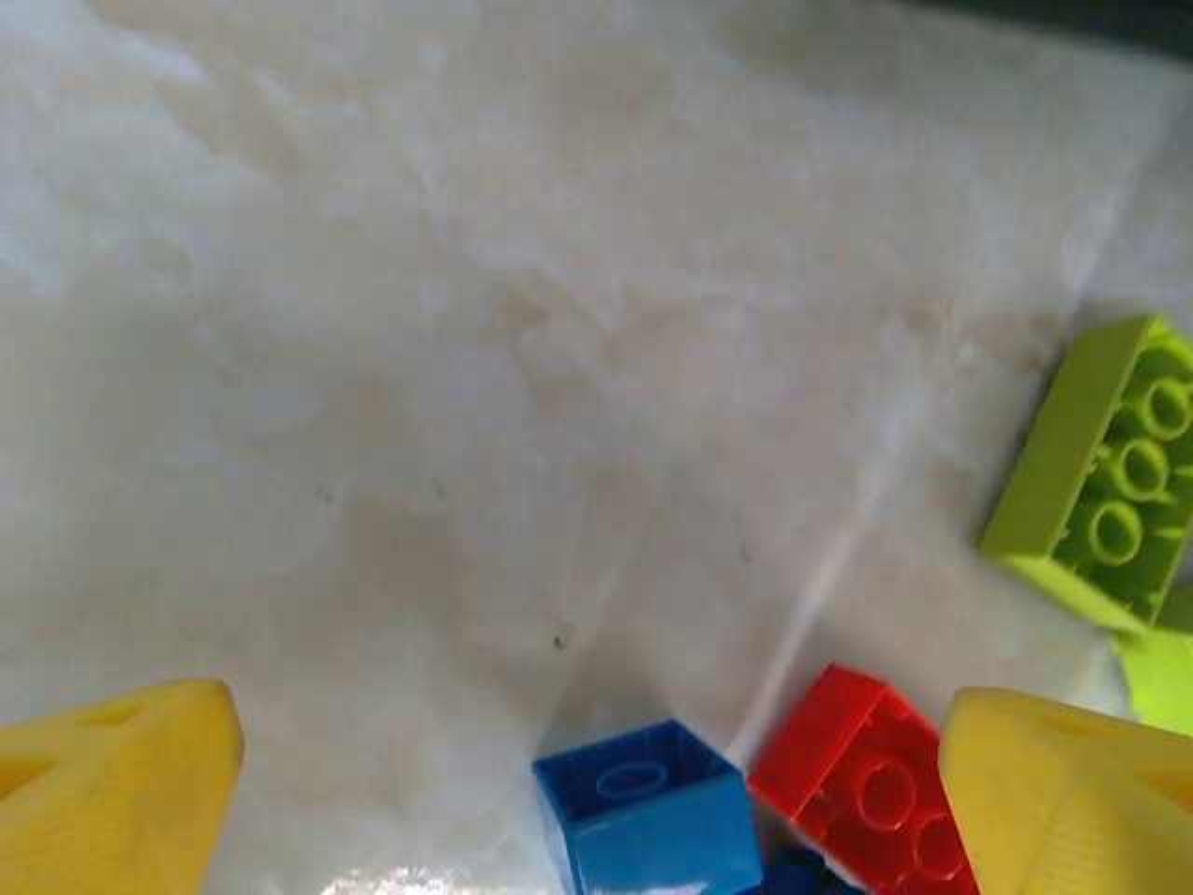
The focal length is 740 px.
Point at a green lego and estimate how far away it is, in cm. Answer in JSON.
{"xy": [1091, 521], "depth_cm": 15.5}
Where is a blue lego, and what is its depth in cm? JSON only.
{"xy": [644, 806], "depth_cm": 12.2}
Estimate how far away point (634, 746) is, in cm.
14.5
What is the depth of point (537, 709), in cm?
14.6
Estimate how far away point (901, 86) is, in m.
0.177
